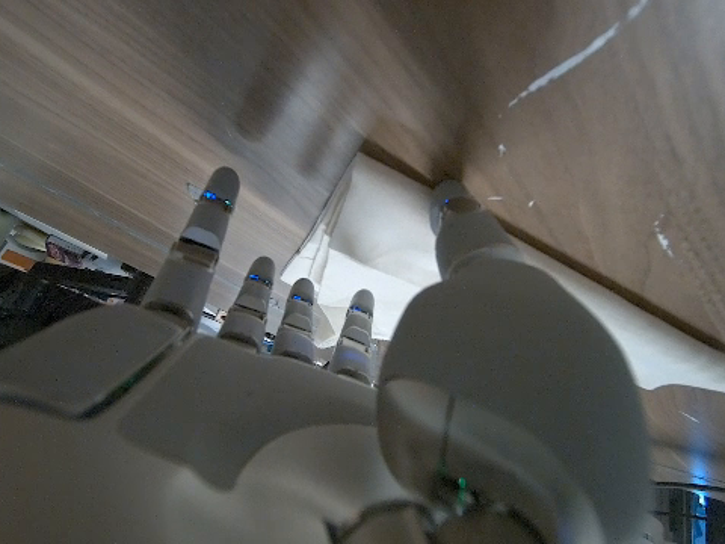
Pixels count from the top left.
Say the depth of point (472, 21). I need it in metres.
0.091

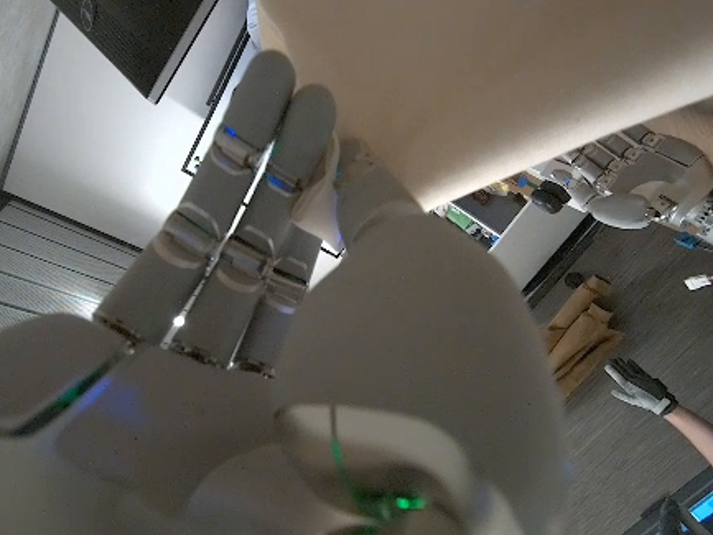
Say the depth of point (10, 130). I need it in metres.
1.727

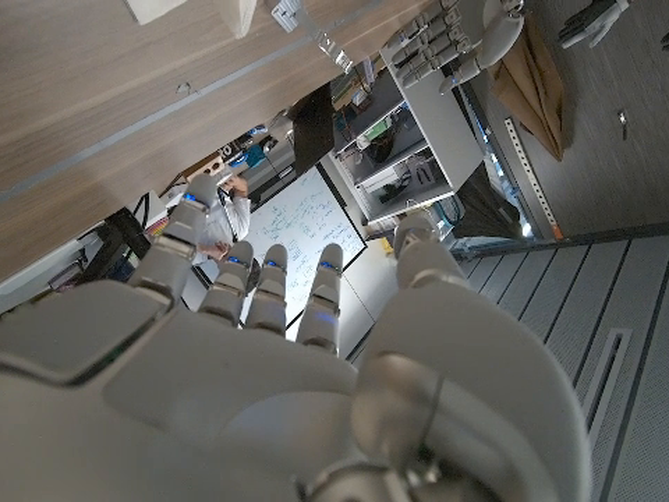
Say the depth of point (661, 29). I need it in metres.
1.450

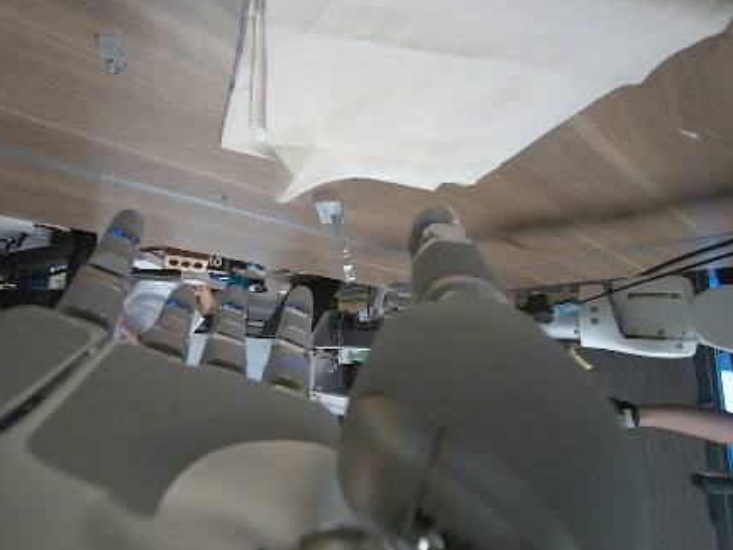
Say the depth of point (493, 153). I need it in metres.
0.359

